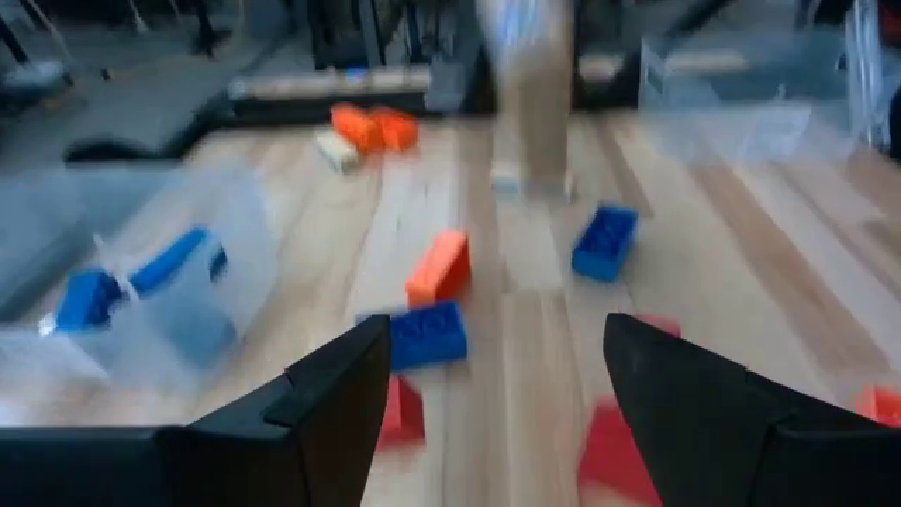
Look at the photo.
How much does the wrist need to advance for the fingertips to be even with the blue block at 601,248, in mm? ~208 mm
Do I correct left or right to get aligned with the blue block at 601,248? right
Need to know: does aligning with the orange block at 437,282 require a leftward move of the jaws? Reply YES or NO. YES
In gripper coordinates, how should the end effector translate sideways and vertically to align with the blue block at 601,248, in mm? right by 93 mm; down by 48 mm
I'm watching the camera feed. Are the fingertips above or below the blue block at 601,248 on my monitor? below
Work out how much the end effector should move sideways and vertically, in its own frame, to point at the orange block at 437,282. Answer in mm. left by 22 mm; down by 60 mm
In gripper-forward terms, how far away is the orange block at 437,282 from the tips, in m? ~0.174 m
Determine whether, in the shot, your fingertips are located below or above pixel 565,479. above
